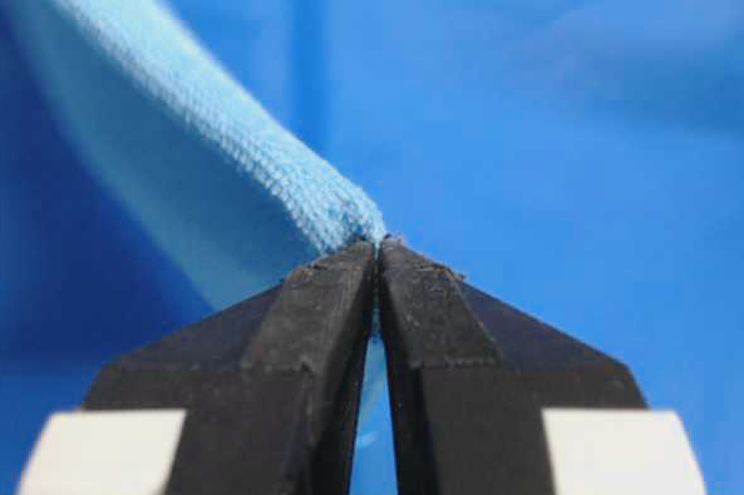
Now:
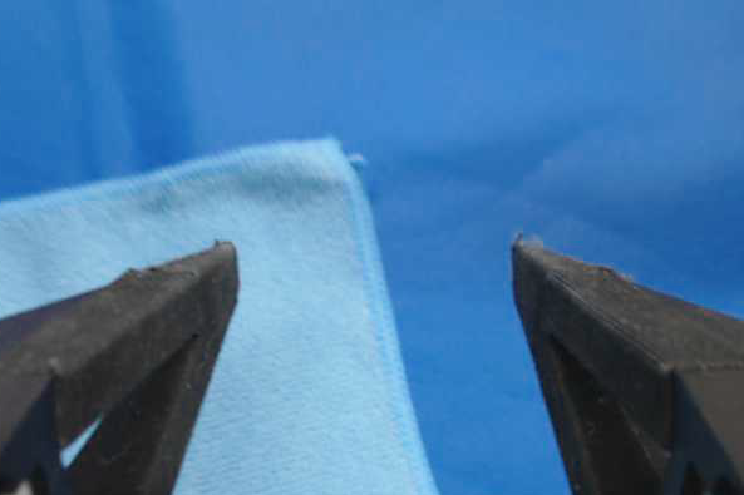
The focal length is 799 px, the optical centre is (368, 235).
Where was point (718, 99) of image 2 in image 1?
[672, 23]
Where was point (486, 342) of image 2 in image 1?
[491, 140]
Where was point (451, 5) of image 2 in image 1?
out of view
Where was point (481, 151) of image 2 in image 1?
[508, 21]
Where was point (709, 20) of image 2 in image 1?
out of view
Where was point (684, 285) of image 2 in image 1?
[626, 134]
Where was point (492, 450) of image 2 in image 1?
[484, 206]
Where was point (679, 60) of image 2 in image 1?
out of view
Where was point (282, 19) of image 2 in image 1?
out of view
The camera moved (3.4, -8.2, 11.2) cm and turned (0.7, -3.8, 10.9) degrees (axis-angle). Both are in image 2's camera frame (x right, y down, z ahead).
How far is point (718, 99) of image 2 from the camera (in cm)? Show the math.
Match in image 1: (672, 23)
Lens distortion: small
Without the rotation = (672, 23) rotated by (-0.7, 3.8, -10.9) degrees = (686, -32)
Shift in y = -32 - 99 = -131 px
Pixels from centre = -32 - 235 = -267 px
Depth = (focal length * move down - pixels from centre * move ahead) / shift = (799 * (-8.2) - (-267) * 11.2) / (-131) = (-6551.8 - (-2990.4)) / (-131) = -3561.4 / (-131) = 27.2 cm
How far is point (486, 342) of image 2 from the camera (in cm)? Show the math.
Match in image 1: (491, 140)
Lens distortion: small
Without the rotation = (491, 140) rotated by (-0.7, 3.8, -10.9) degrees = (526, 122)
Shift in y = 122 - 342 = -220 px
Pixels from centre = 122 - 235 = -113 px
Depth = (focal length * move down - pixels from centre * move ahead) / shift = (799 * (-8.2) - (-113) * 11.2) / (-220) = (-6551.8 - (-1265.6)) / (-220) = -5286.2 / (-220) = 24.0 cm
